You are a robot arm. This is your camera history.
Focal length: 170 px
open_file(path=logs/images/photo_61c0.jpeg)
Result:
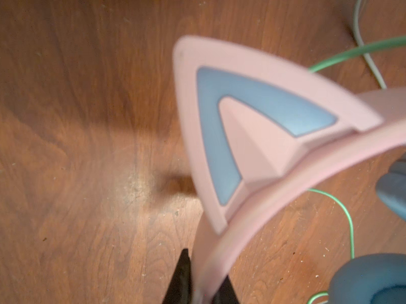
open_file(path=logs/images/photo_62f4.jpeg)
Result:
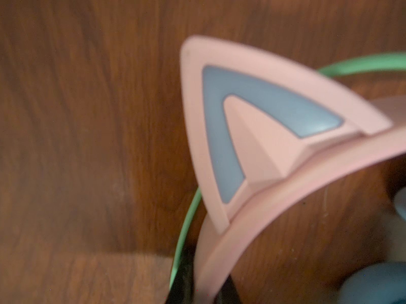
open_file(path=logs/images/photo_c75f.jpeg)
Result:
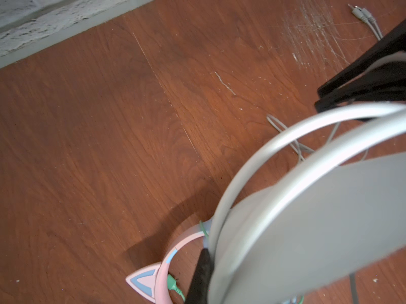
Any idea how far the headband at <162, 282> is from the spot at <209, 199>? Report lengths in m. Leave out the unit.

0.125

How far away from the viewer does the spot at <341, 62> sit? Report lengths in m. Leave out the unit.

0.316

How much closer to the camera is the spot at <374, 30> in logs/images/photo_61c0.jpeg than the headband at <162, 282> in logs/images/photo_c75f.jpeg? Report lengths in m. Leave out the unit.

0.068

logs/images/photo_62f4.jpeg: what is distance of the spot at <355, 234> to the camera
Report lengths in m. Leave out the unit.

0.106

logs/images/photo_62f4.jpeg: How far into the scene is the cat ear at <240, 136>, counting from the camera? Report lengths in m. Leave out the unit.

0.052

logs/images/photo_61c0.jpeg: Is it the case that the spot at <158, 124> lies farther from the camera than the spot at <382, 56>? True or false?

False

